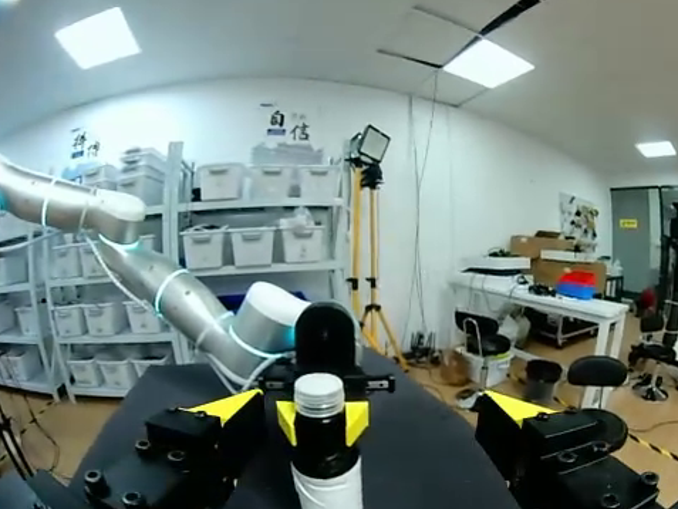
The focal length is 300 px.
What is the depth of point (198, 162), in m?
1.836
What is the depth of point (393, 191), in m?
2.416
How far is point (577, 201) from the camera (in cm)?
334.9
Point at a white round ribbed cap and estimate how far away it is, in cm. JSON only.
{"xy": [319, 397], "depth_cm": 21.8}
